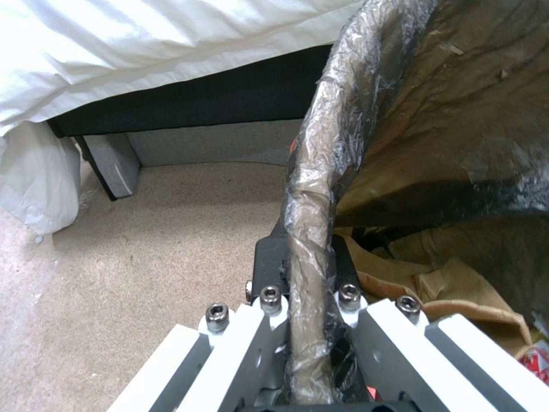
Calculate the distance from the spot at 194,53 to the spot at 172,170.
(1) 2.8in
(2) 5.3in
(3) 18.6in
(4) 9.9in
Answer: (3) 18.6in
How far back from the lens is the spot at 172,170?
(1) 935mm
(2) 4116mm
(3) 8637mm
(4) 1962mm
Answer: (1) 935mm
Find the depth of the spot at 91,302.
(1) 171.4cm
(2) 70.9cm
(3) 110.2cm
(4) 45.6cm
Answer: (2) 70.9cm
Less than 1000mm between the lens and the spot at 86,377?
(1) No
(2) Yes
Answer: (2) Yes
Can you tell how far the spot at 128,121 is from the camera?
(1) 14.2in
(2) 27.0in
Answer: (2) 27.0in
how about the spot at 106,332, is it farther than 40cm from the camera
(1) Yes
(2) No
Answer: (1) Yes
